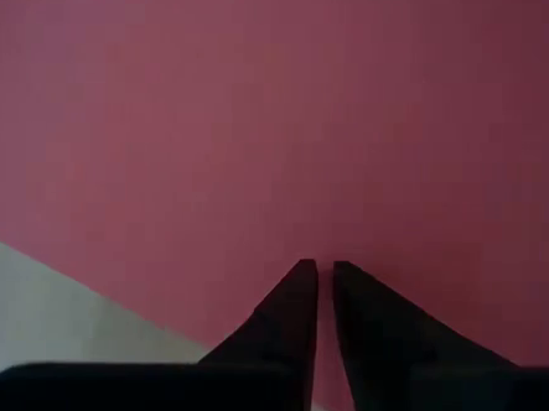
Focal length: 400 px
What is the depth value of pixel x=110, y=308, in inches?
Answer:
It's about 5.4 inches away.
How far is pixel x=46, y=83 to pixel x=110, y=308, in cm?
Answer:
Close to 8.9 centimetres.
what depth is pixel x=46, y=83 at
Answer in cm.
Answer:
Somewhere near 15.5 centimetres.
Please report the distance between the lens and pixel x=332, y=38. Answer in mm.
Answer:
It's 127 millimetres away.
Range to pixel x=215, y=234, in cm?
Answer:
The camera is 12.9 centimetres from pixel x=215, y=234.
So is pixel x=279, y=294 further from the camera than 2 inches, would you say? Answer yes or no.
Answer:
yes
